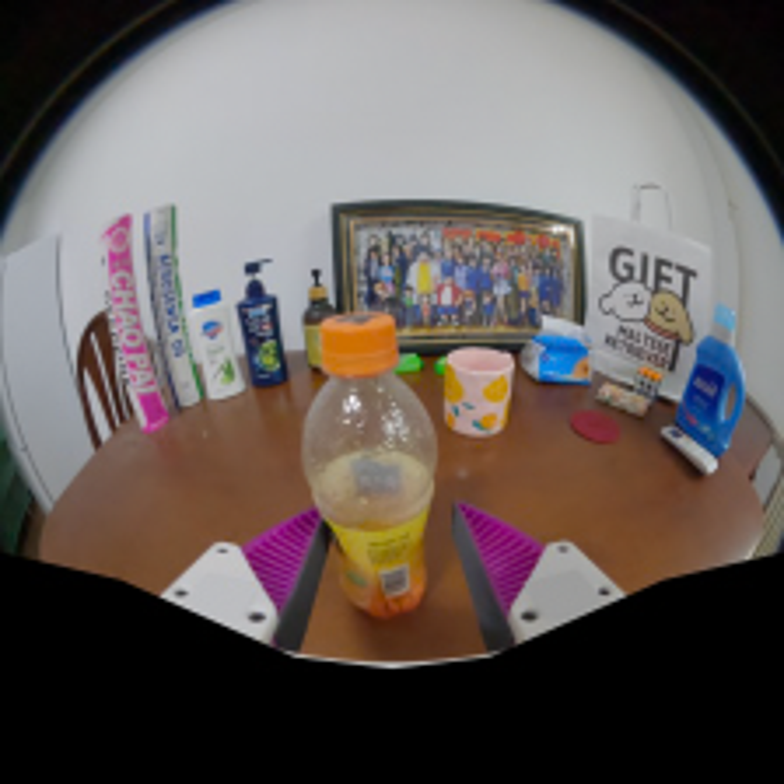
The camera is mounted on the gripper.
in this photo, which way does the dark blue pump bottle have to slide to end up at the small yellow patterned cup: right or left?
right
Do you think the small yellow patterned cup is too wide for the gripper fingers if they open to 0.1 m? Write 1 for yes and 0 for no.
0
